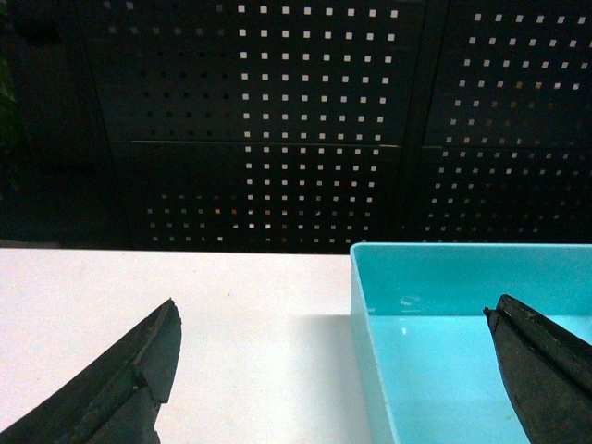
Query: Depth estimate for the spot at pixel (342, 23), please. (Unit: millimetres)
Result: roughly 614 mm
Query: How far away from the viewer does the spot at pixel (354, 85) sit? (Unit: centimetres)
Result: roughly 66.7 cm
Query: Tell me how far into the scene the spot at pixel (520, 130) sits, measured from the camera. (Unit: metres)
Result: roughly 0.732 m
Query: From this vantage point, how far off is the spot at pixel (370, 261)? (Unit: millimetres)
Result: roughly 379 mm
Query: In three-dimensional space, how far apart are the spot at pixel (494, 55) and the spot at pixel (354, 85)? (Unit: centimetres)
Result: roughly 25.2 cm
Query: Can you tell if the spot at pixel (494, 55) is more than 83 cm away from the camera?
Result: no
